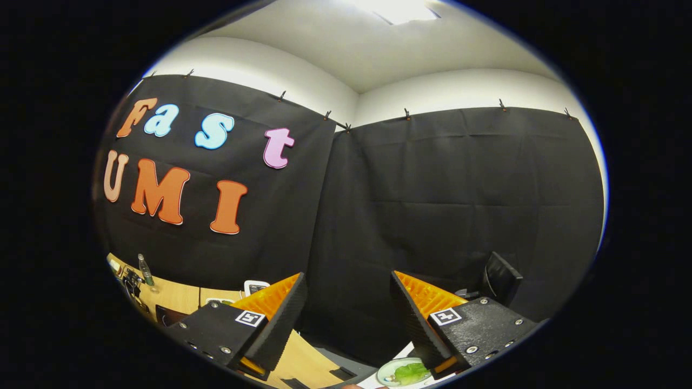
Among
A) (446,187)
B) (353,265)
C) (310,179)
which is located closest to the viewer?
(446,187)

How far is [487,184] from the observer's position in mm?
476

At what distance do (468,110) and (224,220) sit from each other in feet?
4.311

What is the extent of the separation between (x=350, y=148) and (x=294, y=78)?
1.127 meters

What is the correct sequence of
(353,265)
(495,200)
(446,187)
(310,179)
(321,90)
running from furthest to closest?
1. (321,90)
2. (310,179)
3. (353,265)
4. (446,187)
5. (495,200)

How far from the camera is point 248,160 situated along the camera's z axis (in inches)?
29.33

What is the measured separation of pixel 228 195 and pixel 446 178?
974 millimetres

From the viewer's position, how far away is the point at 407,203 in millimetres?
691

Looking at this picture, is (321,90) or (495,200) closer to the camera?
(495,200)

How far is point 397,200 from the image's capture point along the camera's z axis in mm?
727

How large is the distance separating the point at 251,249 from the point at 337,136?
3.203 ft

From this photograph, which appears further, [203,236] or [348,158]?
[348,158]

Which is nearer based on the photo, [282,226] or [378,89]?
[282,226]

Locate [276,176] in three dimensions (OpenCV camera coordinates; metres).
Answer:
(-0.377, -0.136, 0.865)

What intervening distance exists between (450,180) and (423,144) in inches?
9.33

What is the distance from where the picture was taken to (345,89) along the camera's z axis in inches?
64.81

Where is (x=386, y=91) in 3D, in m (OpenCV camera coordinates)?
(0.422, -1.312, 1.483)

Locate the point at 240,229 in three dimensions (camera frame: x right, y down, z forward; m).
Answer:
(-0.534, 0.174, 0.737)

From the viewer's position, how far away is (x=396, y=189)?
0.746 metres

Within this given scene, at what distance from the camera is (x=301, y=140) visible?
36.40 inches

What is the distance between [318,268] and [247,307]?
0.967 meters

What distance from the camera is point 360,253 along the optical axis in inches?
30.92

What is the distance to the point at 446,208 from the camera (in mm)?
573
